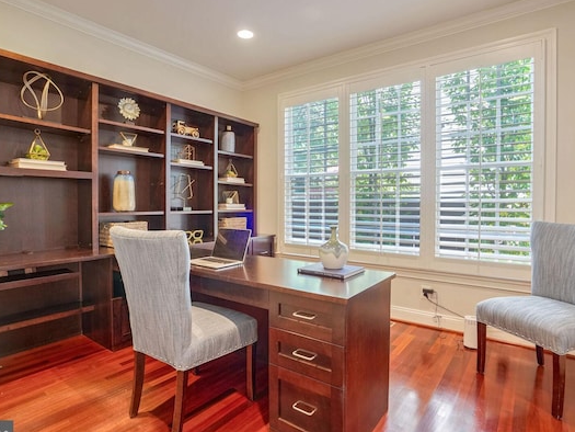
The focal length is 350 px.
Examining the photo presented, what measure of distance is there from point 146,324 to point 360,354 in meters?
1.04

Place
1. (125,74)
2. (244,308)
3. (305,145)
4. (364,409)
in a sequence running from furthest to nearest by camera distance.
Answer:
(305,145)
(125,74)
(244,308)
(364,409)

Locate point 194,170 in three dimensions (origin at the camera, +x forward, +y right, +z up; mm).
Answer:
(3899, -1049, 514)

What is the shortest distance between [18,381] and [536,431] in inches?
118

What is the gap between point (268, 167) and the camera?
426 cm

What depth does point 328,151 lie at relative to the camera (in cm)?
372

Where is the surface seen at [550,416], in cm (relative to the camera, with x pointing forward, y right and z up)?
(185, 139, -106)

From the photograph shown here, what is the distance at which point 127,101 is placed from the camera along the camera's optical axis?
3134 mm

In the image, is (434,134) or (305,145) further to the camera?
(305,145)

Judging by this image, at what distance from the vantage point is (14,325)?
232 centimetres

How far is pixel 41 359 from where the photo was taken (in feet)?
8.30

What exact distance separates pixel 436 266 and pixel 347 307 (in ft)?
6.45

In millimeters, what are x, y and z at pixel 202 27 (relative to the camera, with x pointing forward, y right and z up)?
(3054, -758, 1670)

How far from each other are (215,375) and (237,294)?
0.80 metres

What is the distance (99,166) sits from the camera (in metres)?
3.06

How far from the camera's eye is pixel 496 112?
2745 millimetres

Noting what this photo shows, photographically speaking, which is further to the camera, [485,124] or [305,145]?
[305,145]

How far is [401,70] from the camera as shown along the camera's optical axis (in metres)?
3.24

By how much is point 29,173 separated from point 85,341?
1.40 meters

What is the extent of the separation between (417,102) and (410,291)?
1750 millimetres

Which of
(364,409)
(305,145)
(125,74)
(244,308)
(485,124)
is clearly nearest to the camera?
(364,409)

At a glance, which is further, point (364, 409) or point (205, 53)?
point (205, 53)

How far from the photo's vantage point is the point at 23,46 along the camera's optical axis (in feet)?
8.66
